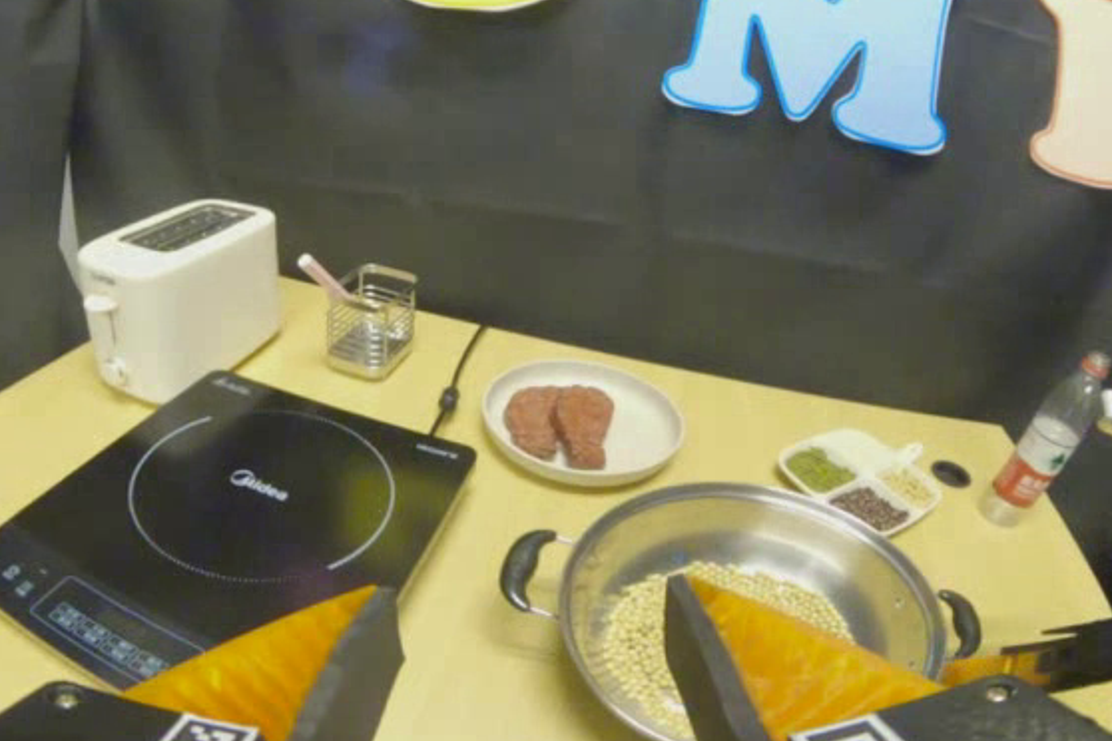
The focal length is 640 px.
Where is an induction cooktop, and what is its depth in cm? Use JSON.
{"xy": [262, 504], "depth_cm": 42.5}
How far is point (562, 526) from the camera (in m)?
0.518
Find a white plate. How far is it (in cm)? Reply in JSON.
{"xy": [642, 445], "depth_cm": 64.0}
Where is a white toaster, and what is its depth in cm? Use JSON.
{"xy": [182, 295], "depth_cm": 55.6}
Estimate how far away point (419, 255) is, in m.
0.887
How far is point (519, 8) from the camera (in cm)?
73.0
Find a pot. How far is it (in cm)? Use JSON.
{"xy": [730, 524], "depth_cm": 47.6}
